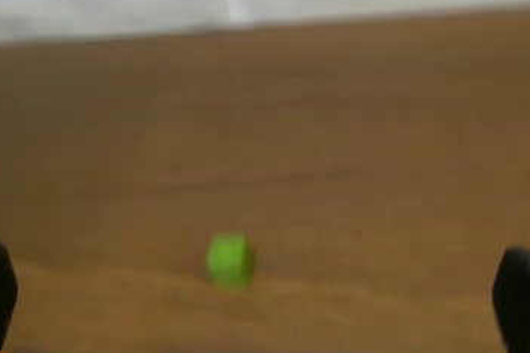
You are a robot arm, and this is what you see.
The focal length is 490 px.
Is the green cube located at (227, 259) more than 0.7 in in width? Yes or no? Yes
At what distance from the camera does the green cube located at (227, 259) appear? Around 14 in
